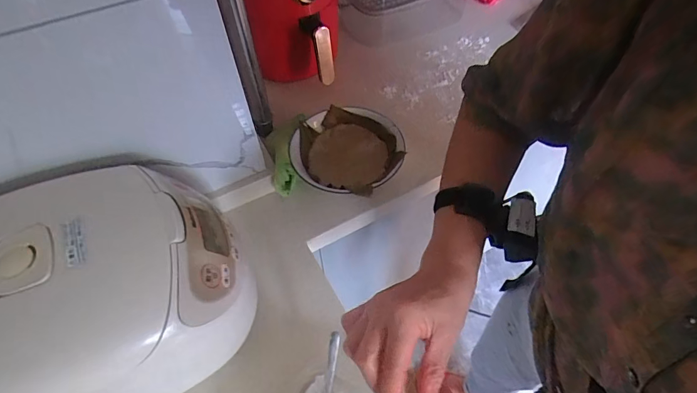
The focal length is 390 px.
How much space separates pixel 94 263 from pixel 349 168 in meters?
0.417

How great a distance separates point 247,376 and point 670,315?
0.456 metres

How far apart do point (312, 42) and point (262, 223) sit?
1.211 feet

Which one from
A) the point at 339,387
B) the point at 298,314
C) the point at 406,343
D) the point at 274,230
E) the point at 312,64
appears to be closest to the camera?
the point at 406,343

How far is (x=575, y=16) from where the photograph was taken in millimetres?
281

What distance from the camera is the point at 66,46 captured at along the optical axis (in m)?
0.407

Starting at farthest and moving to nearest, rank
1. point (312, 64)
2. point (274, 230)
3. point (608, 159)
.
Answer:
1. point (312, 64)
2. point (274, 230)
3. point (608, 159)

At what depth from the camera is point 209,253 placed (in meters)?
0.427

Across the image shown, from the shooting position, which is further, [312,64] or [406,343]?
[312,64]

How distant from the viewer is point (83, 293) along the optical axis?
362 mm

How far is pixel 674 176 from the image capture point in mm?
233

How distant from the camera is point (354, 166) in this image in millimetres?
697

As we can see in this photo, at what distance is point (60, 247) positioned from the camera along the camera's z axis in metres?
0.378

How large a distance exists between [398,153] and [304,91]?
0.974 feet

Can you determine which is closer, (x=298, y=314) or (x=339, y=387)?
(x=339, y=387)

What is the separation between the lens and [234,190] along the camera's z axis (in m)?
0.656

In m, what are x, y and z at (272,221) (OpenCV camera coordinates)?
(-0.125, 0.042, 0.645)

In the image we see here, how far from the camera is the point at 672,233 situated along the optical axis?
236 mm

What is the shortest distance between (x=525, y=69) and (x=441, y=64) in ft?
1.943

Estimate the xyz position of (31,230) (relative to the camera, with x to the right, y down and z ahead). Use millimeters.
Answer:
(-313, 34, 386)

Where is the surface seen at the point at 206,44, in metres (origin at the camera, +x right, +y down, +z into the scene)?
(-0.186, -0.199, 0.512)

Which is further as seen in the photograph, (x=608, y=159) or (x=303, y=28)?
(x=303, y=28)

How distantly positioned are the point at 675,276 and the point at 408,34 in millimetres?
823
